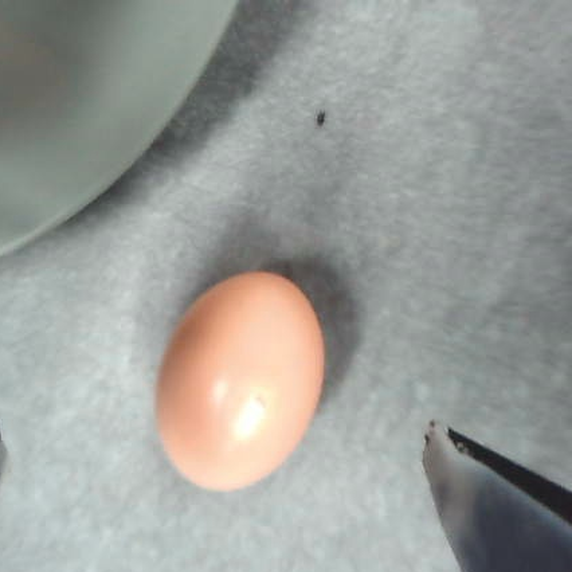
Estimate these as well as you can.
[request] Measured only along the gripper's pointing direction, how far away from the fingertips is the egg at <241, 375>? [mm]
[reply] about 19 millimeters
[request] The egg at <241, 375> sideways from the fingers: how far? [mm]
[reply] right: 6 millimeters
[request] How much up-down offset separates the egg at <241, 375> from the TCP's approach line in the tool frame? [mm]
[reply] up: 6 millimeters
